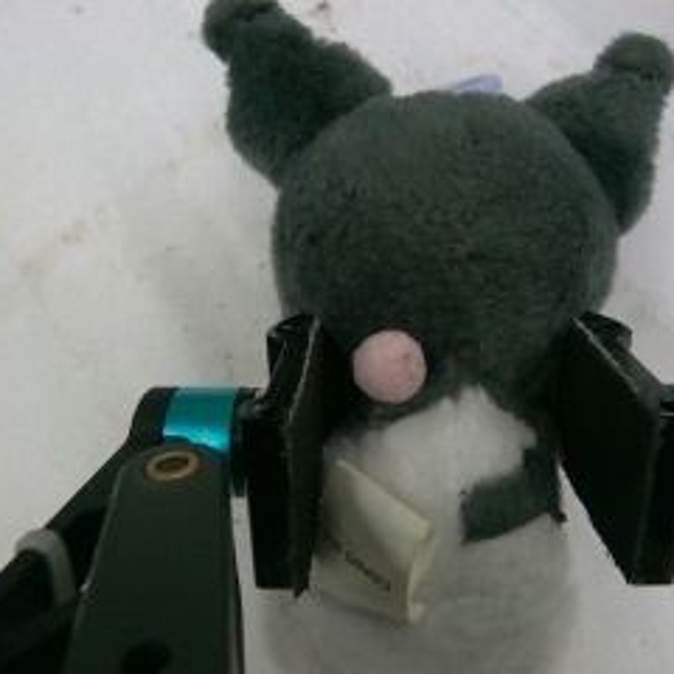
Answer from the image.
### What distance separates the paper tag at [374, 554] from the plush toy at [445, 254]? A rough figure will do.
4 cm

